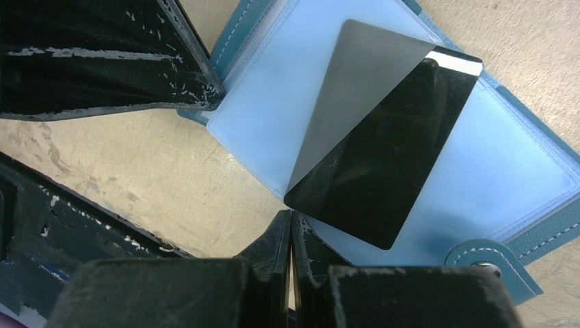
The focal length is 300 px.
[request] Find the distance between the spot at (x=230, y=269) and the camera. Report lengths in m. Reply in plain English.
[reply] About 0.033 m.
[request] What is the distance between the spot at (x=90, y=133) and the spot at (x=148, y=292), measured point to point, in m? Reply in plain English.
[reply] Around 0.209 m.
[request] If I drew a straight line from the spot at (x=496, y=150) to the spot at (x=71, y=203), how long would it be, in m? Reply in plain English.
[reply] About 0.263 m.
